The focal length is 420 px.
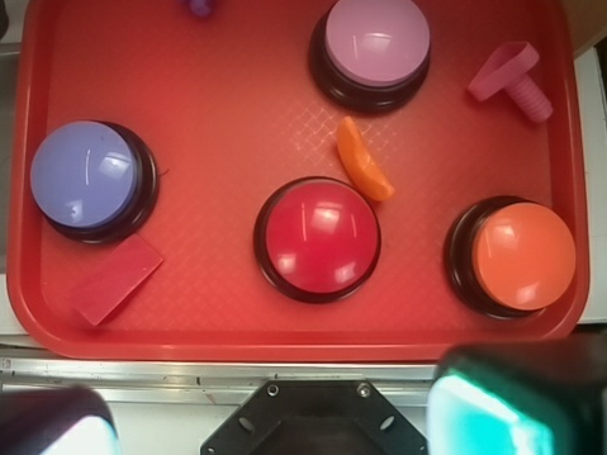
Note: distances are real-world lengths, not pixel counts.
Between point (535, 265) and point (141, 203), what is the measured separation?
0.931 feet

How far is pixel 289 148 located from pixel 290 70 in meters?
0.064

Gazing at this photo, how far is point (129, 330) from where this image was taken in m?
0.301

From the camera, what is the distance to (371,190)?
316mm

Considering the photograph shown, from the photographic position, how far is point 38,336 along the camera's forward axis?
286 mm

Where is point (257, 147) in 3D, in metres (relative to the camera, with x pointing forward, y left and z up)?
(0.326, 0.035, 0.062)

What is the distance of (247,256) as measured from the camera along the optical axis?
314mm

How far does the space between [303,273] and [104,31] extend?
0.252 meters

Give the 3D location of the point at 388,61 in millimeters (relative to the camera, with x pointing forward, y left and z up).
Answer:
(305, -60, 118)

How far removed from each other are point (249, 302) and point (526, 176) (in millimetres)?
240

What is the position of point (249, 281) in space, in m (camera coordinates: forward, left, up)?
(0.312, 0.041, -0.041)

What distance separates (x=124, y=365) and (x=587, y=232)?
1.204 ft

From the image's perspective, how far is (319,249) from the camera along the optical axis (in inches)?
11.30

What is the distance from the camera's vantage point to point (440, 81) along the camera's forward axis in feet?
1.126

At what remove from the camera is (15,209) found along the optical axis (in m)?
0.295

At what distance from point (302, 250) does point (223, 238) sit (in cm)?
6.6

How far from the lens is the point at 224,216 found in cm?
31.7

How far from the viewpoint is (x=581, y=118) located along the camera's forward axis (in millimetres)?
332
